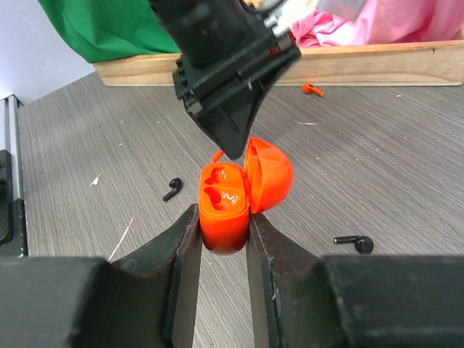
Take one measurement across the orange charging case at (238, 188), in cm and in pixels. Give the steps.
Physical span ≈ 4.7 cm
Edge pixels: (201, 233), (275, 146)
Span in the image = sqrt((275 - 201)^2 + (233 - 146)^2) = 114 px
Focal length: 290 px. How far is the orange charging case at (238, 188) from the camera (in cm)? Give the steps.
Distance = focal length * physical span / span in the image = 290 * 4.7 / 114 = 12.0 cm
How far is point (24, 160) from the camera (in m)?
0.45
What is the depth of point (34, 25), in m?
0.55
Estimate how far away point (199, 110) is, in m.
0.22
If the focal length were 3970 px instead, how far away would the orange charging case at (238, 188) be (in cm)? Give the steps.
Distance = focal length * physical span / span in the image = 3970 * 4.7 / 114 = 163.7 cm
